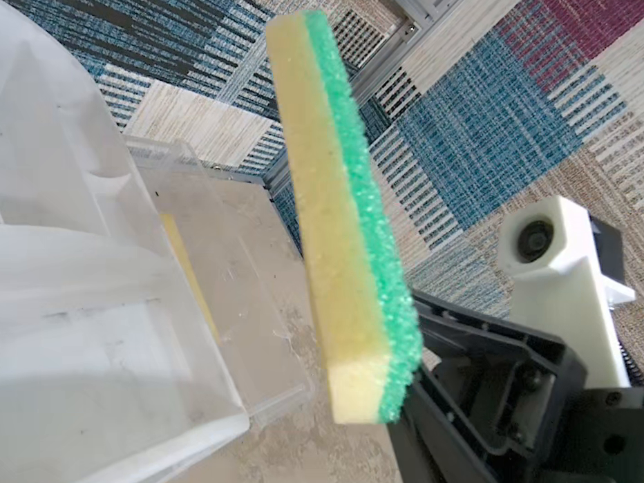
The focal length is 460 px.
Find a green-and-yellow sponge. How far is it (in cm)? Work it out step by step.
Position in the image: (367, 324)
Endpoints: (299, 226), (382, 209)
Span in the image = √((382 - 299)² + (226 - 209)²) = 85 px
Actual span ≈ 2.2 cm
Depth = focal length · actual span / span in the image = 460 · 2.2 / 85 = 11.9 cm
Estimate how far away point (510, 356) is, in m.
0.17
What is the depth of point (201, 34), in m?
0.58
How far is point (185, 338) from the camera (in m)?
0.26
